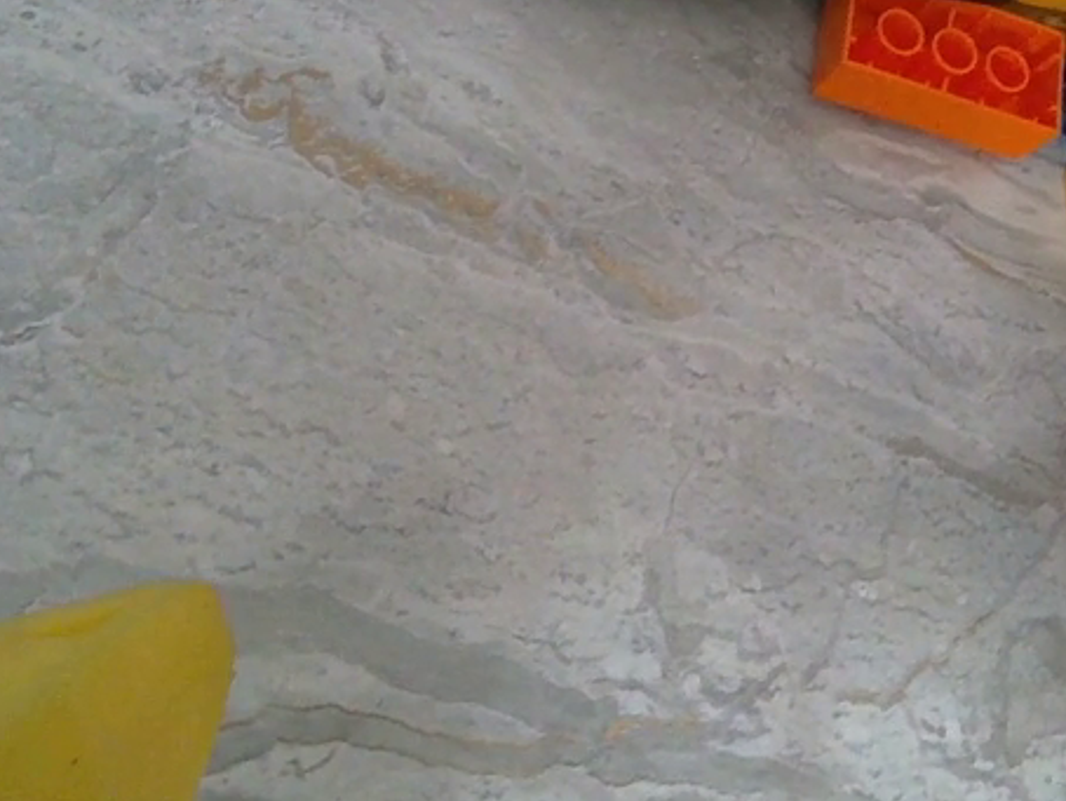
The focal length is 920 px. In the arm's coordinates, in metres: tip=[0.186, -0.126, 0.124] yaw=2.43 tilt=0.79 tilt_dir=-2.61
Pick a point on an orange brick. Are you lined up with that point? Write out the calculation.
Orange brick: at (945, 64)
Spot straight below the gripper: (527, 598)
Error right in the picture ≈ 0.099 m
Error up in the picture ≈ 0.130 m
Picture right, in the arm's axes = (cos(yaw), sin(yaw)) = (cos(2.43), sin(2.43)) = (-0.757, 0.653)
Picture up, in the arm's axes = (-sin(yaw), cos(yaw)) = (-0.653, -0.757)
Move = error right × picture right + error up × picture up = 0.099 × (-0.757, 0.653) + 0.130 × (-0.653, -0.757) = (-0.160, -0.034) m
Goal = tip + move = (0.186, -0.126) + (-0.160, -0.034) = (0.026, -0.160) m
Distance to move = √((-0.160)² + (-0.034)²) = 0.164 m
Lined up (within 0.02 m)? 0.164 ≥ 0.02, so no
